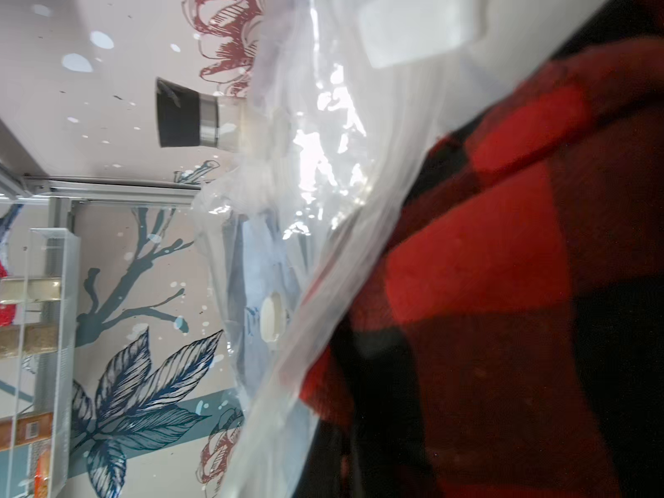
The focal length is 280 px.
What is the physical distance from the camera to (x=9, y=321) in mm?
498

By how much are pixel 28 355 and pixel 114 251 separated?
232mm

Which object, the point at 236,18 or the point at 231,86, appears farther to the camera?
the point at 231,86

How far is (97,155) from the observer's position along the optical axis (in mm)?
559

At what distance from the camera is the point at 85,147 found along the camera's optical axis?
1.737 ft

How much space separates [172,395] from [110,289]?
0.867 ft

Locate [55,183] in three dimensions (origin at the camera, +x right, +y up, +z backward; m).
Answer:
(-0.585, 0.130, -0.606)

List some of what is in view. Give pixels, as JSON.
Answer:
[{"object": "vacuum bag", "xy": [330, 129]}, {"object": "red plaid shirt", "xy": [503, 279]}]

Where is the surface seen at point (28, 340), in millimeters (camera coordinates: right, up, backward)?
(-515, -146, -490)

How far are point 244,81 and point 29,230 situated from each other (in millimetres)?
555

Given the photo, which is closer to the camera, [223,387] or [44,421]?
[44,421]

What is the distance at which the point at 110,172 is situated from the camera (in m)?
0.618

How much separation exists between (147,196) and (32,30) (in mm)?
378

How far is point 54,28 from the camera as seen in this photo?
33.1 centimetres

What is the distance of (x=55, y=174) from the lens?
0.591 metres

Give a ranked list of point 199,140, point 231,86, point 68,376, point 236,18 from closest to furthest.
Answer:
point 199,140, point 236,18, point 231,86, point 68,376

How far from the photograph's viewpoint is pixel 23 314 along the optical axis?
49.3 cm

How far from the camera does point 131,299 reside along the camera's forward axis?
2.134ft
